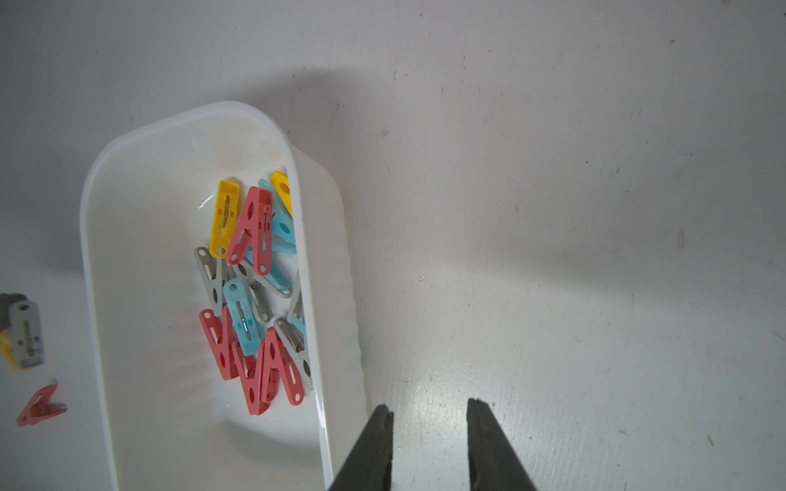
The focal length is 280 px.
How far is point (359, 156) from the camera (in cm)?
18.9
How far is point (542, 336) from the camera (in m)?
0.164
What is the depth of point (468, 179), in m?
0.172
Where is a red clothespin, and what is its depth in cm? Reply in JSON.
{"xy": [252, 230], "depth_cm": 19.1}
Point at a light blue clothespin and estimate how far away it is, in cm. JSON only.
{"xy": [238, 302], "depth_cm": 20.0}
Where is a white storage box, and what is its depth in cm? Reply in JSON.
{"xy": [186, 438], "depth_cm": 20.1}
